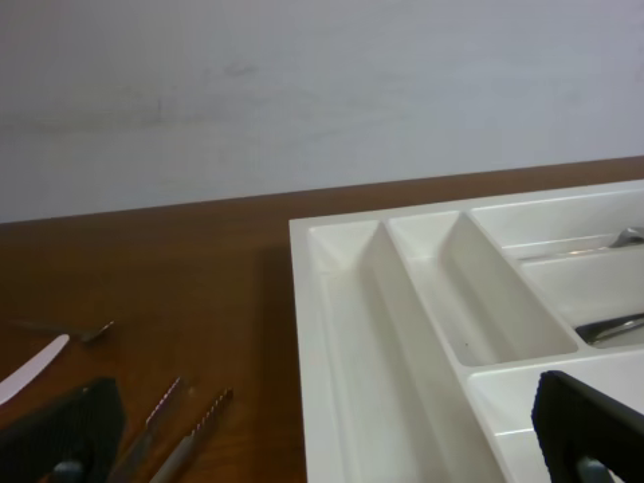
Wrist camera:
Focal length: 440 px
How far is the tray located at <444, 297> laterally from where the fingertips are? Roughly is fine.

right: 4 inches

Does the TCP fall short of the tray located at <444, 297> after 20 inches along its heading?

no

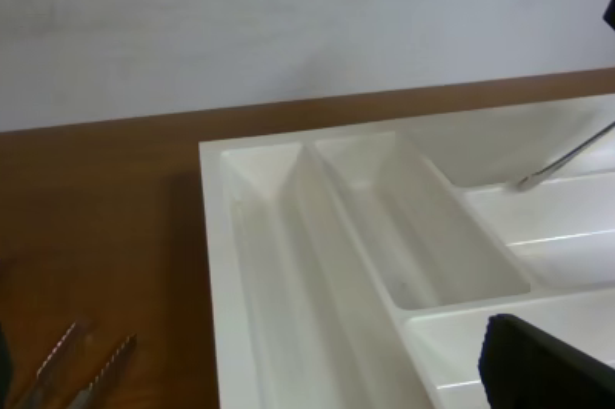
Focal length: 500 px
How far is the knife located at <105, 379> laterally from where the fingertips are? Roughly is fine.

left: 3 inches

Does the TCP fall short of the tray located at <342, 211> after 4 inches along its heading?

yes

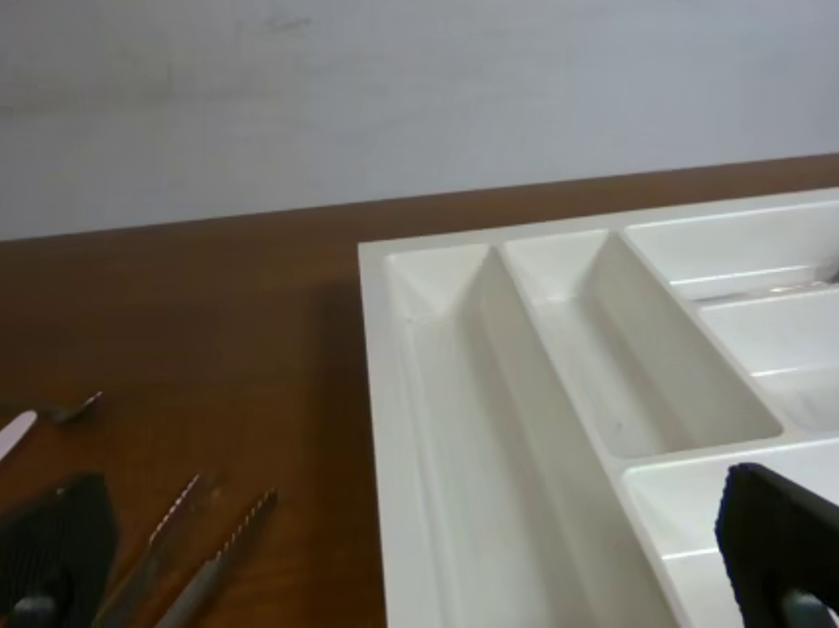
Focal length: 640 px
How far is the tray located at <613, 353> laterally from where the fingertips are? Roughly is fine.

right: 5 inches

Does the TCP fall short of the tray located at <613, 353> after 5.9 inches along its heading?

yes

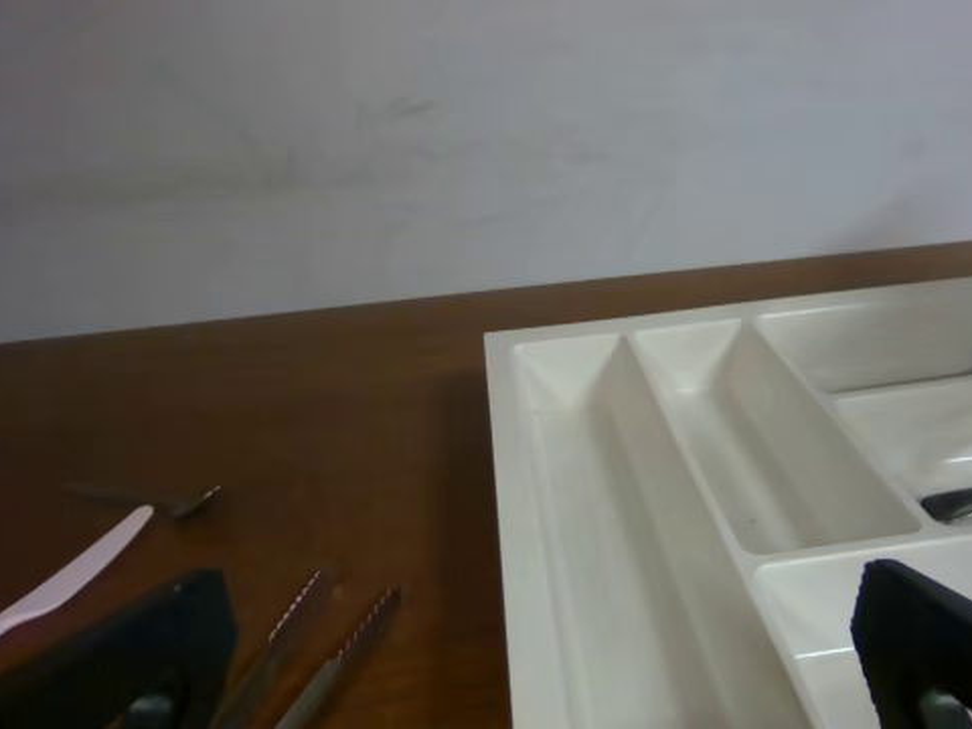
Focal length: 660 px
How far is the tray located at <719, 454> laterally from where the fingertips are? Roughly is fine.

right: 4 inches

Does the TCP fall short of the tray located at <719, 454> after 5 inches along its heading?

yes

